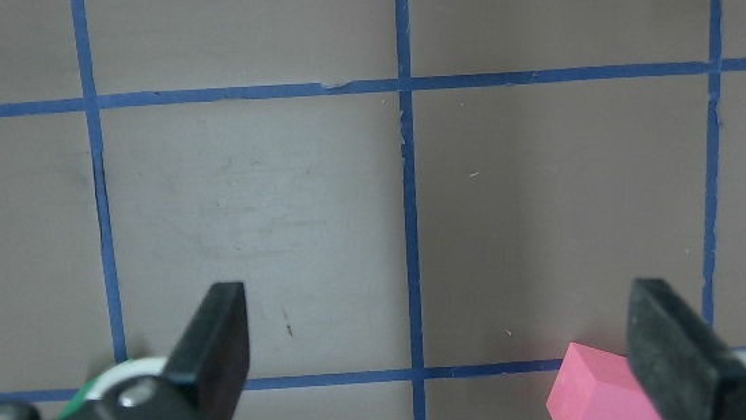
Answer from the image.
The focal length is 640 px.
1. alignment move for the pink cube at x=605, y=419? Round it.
Right 14 centimetres / down 22 centimetres
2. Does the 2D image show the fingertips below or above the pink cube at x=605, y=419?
Above
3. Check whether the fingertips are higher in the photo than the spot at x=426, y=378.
Yes
